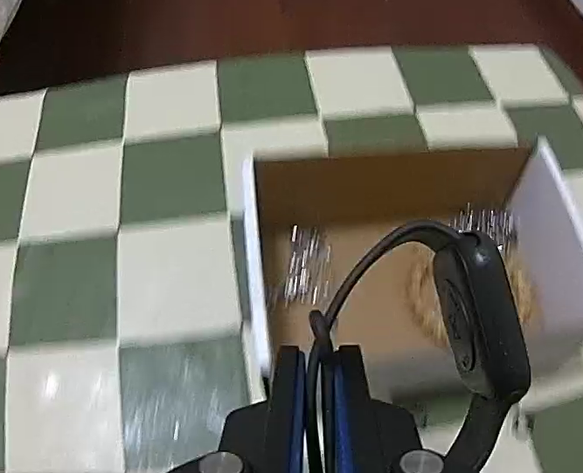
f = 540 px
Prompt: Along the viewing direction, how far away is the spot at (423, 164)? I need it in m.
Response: 0.310

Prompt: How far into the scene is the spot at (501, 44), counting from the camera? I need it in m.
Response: 1.176

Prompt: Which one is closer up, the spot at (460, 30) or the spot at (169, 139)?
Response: spot at (169, 139)

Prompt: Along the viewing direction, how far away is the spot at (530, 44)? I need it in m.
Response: 1.188

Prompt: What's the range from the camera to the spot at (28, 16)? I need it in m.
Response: 1.237

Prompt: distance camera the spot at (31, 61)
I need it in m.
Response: 1.130

